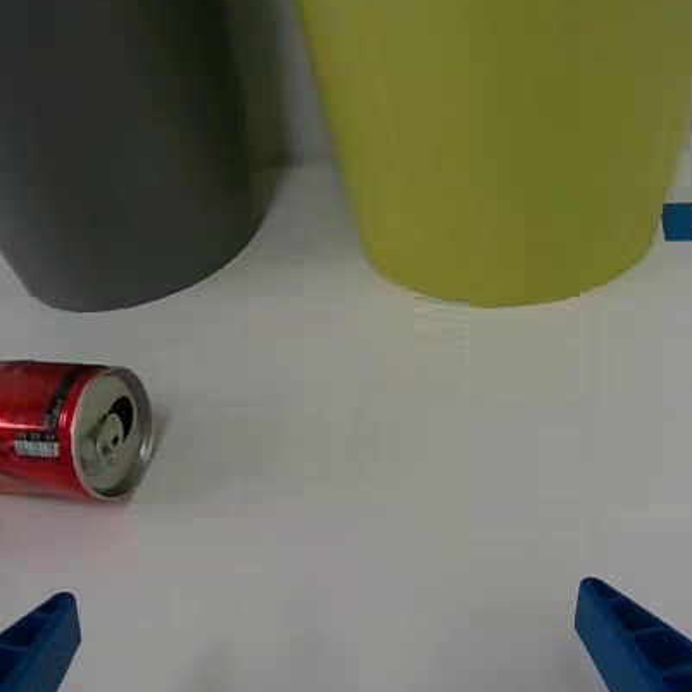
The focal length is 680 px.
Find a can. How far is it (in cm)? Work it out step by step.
Location: (33, 428)
Endpoints: (29, 491), (37, 362)
Apparent size = √((37 − 29)² + (491 − 362)²) = 129 px
Physical size ≈ 5.0 cm
Depth = focal length × physical size / apparent size = 680 × 5.0 / 129 = 26.4 cm
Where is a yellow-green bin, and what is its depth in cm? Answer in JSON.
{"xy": [490, 80], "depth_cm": 24.5}
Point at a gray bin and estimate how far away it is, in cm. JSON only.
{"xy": [76, 64], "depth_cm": 29.1}
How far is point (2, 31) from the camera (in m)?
0.275
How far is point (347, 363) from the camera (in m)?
0.311
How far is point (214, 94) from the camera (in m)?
0.348
